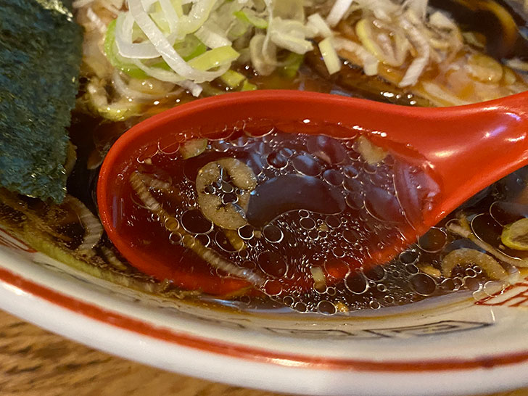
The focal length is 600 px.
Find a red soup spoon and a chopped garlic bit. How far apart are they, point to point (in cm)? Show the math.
Red soup spoon: pixel (390, 131), depth ≈ 13.2 cm
Chopped garlic bit: pixel (370, 151), depth ≈ 13.4 cm
Offset in the image plane ≈ 0.6 cm
Depth offset = 13.4 − 13.2 = 0.2 cm
Total distance = √(offset in the image plane² + depth offset²) = √(0.6² + 0.2²) = 0.6 cm
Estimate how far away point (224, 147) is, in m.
0.133
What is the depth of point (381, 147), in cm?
13.4
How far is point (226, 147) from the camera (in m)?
0.133
